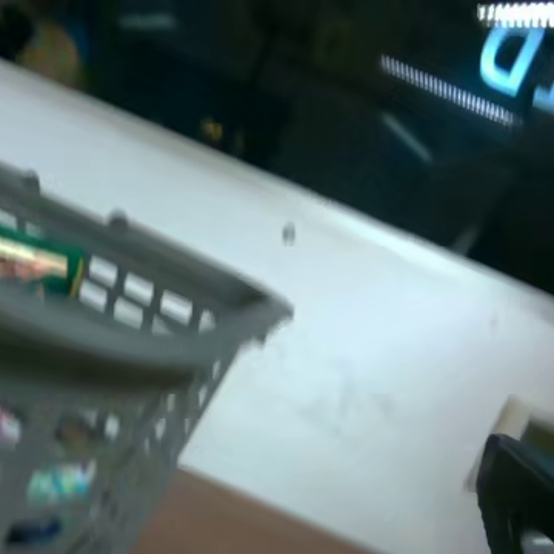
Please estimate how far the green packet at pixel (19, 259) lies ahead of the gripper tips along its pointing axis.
Close to 31.4 centimetres.
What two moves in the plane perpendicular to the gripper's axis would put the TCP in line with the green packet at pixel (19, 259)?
Go 18.2 centimetres to the left and 9.0 centimetres down.
